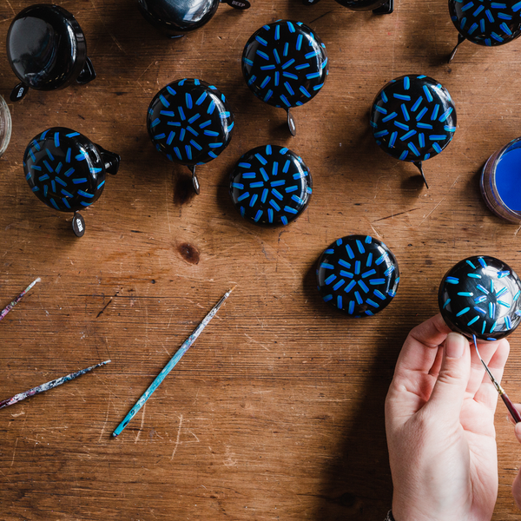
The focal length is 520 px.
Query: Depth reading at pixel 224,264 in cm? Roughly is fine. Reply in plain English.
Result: It's roughly 39 centimeters from the lens.
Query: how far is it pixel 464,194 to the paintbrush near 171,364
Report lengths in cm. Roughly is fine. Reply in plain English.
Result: The distance is about 25 centimeters.
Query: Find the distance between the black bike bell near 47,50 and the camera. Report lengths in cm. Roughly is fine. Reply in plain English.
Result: Close to 35 centimeters.
